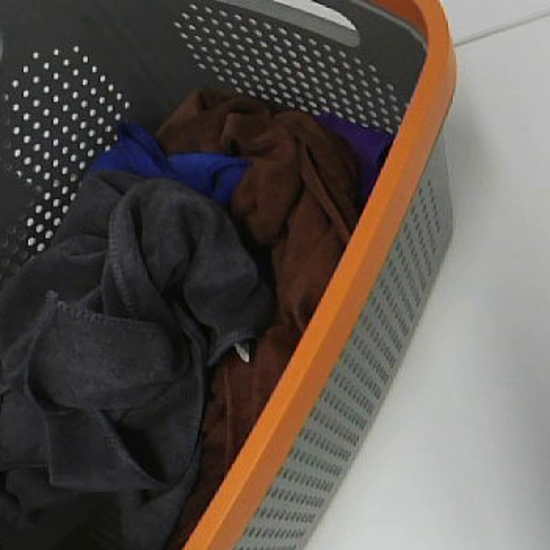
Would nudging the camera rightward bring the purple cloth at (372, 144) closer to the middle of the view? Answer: yes
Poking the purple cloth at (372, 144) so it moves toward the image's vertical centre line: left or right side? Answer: right
